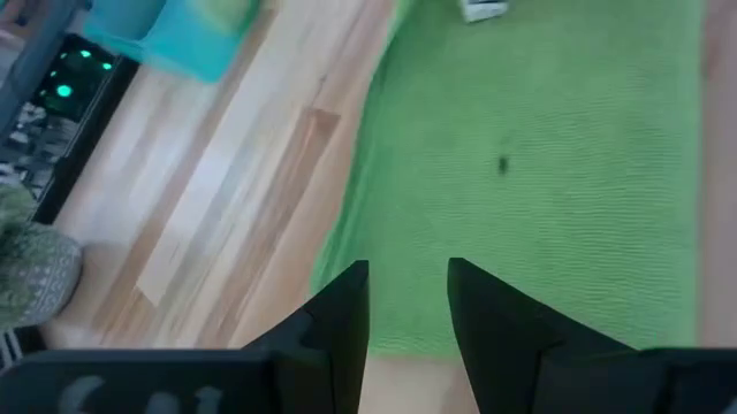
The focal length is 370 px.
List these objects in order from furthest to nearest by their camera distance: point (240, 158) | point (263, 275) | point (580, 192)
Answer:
point (240, 158), point (263, 275), point (580, 192)

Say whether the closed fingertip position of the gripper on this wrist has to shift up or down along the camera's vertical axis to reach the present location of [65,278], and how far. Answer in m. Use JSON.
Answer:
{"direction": "down", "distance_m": 0.041}

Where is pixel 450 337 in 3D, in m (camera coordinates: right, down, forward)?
(0.033, 0.053, 0.156)

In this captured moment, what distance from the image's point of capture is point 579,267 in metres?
0.142

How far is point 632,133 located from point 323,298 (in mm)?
143

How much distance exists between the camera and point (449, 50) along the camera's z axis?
8.18 inches

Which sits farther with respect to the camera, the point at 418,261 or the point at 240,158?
the point at 240,158

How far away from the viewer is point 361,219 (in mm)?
199

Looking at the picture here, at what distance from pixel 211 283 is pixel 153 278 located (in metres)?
0.069

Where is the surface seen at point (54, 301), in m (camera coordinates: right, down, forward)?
(-0.279, 0.080, 0.324)

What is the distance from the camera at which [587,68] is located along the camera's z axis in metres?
0.165

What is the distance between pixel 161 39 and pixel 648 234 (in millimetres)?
354

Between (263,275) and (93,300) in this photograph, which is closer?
(263,275)

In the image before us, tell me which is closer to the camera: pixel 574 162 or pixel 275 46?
pixel 574 162

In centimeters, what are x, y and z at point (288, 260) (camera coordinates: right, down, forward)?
(-5.0, 3.0, 22.6)

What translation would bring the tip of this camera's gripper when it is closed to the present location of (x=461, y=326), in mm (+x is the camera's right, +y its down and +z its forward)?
(12, 10, -17)

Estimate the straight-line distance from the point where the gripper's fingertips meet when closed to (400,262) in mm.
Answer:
71

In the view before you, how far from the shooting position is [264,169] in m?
0.265

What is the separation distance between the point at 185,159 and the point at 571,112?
295 mm

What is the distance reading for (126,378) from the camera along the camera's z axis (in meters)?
0.035

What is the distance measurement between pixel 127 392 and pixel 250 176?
0.808 ft

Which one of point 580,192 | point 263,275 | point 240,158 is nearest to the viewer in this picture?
point 580,192

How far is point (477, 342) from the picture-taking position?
0.082m

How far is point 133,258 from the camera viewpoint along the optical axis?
313mm

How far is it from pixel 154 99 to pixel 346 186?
11.67 inches

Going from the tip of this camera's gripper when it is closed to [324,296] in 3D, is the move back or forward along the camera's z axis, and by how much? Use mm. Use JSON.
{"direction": "back", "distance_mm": 30}

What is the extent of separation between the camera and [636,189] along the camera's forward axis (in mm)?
141
